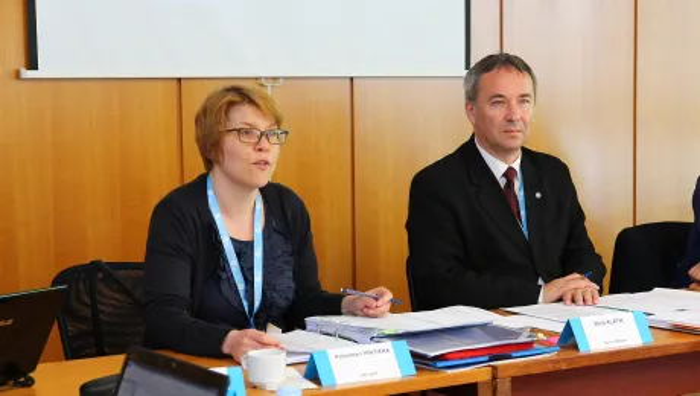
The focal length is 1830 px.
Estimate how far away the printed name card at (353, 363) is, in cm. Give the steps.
Endpoints: (304, 372), (412, 358)
Physical size ≈ 23.3 cm
Apparent size = √((412 − 304)² + (372 − 358)²) = 109 px
Depth = focal length × physical size / apparent size = 1830 × 23.3 / 109 = 391.2 cm
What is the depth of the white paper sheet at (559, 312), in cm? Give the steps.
Endpoints: (505, 309), (613, 311)
Physical size ≈ 30.3 cm
Apparent size = √((613 − 505)² + (311 − 309)²) = 108 px
Depth = focal length × physical size / apparent size = 1830 × 30.3 / 108 = 513.4 cm
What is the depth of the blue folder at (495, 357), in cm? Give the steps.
Endpoints: (418, 365), (559, 350)
Physical size ≈ 31.9 cm
Apparent size = √((559 − 418)² + (365 − 350)²) = 142 px
Depth = focal length × physical size / apparent size = 1830 × 31.9 / 142 = 411.1 cm
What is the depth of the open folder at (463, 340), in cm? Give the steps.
Endpoints: (409, 347), (530, 330)
Physical size ≈ 28.5 cm
Apparent size = √((530 − 409)² + (347 − 330)²) = 122 px
Depth = focal length × physical size / apparent size = 1830 × 28.5 / 122 = 427.5 cm
